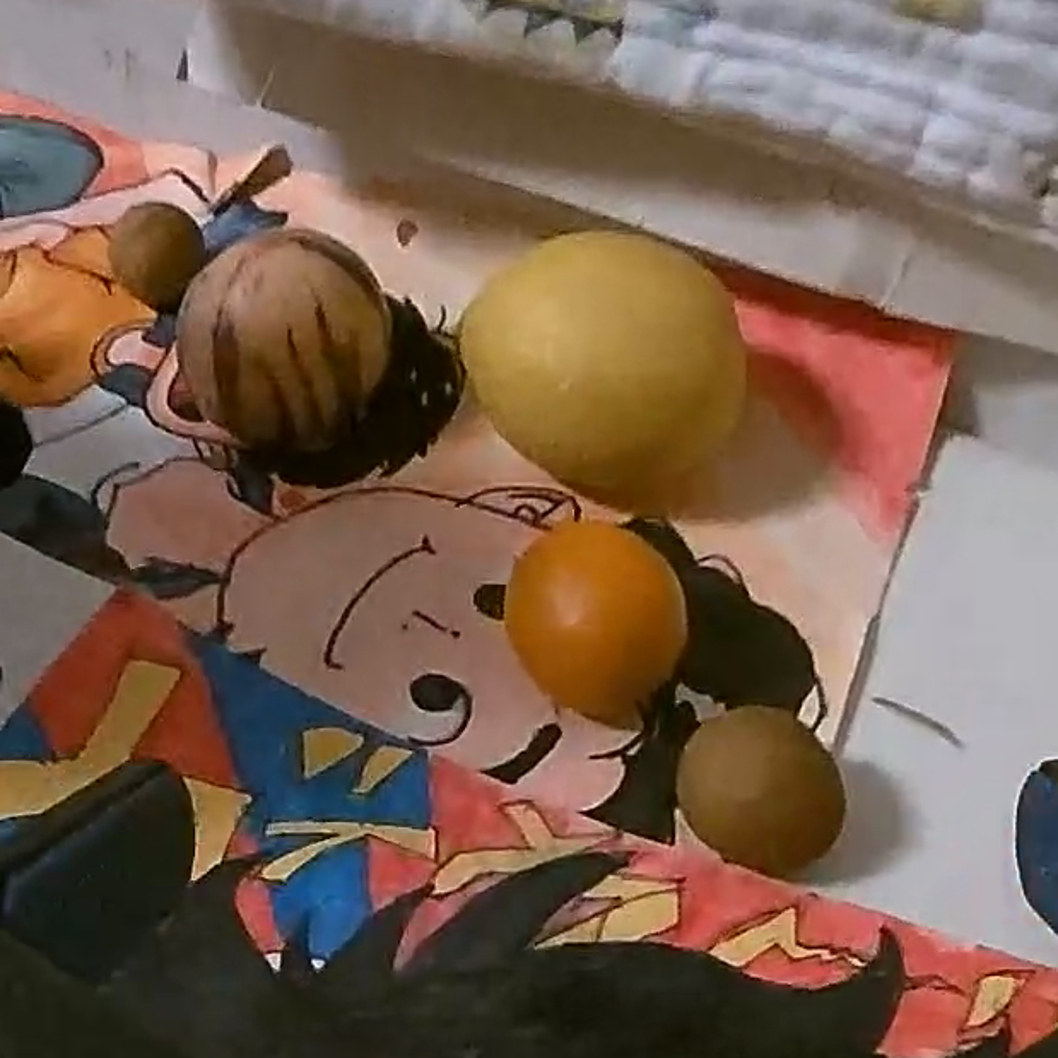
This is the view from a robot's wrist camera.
### In the picture, if the striped round fruit at pixel (281, 339) slid a little to the right, would the sideways gap between the striped round fruit at pixel (281, 339) and the small orange fruit at pixel (593, 600) widen?
no

### If this image were projected onto a thin screen and watched from behind the screen, would the small orange fruit at pixel (593, 600) appear to the right or left of the striped round fruit at pixel (281, 339)?
left

### With y measured downward from the top of the image, whose center has the higher y number, the small orange fruit at pixel (593, 600) or the striped round fruit at pixel (281, 339)?
the small orange fruit

